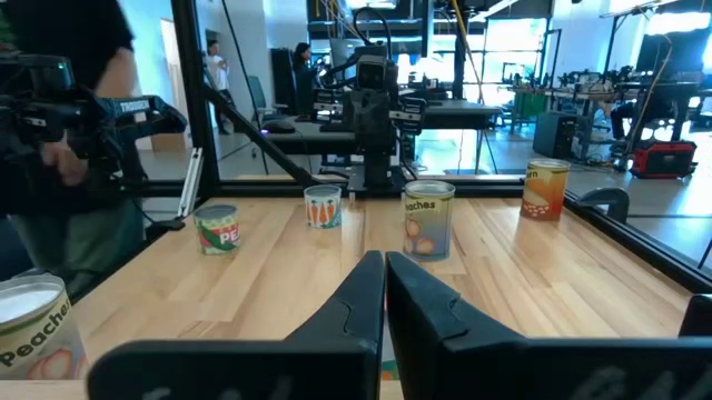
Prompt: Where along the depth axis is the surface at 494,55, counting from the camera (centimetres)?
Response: 485.6 centimetres, roughly.

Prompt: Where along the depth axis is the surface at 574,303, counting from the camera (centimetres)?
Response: 40.8 centimetres, roughly.

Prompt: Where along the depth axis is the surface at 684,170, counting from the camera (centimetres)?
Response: 399.3 centimetres, roughly.

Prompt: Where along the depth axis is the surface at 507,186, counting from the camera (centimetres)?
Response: 79.5 centimetres, roughly.

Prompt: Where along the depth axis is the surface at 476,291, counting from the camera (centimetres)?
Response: 43.4 centimetres, roughly.

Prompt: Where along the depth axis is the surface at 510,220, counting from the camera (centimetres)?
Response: 64.4 centimetres, roughly.

